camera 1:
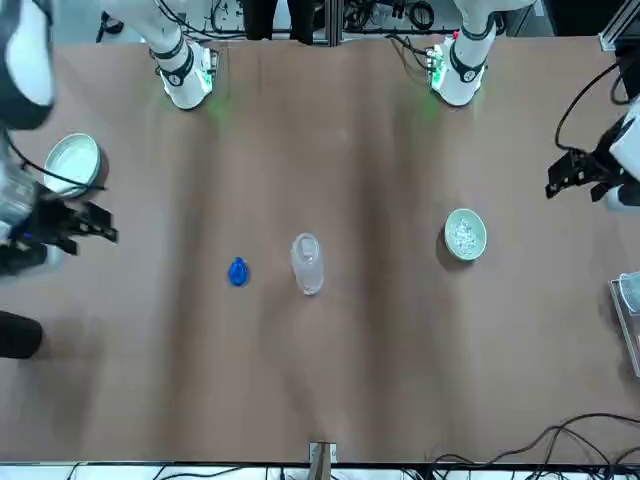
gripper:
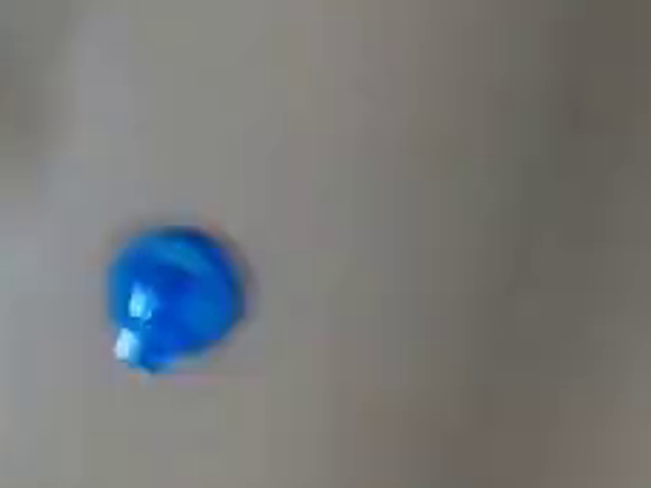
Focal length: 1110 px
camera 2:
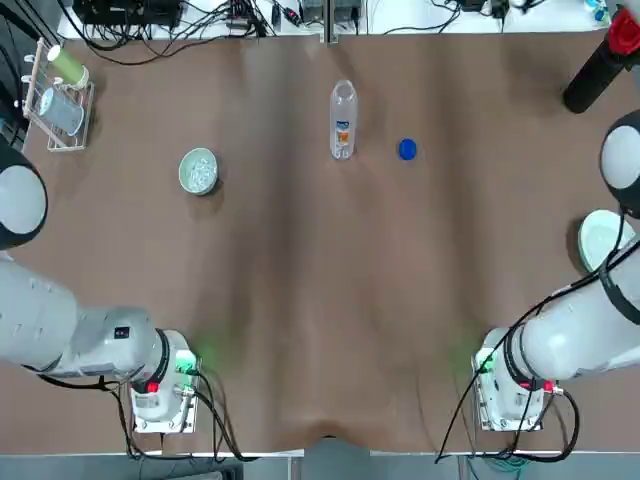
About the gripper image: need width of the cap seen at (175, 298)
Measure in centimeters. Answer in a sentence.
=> Measured across, the cap seen at (175, 298) comes to 6.7 cm.
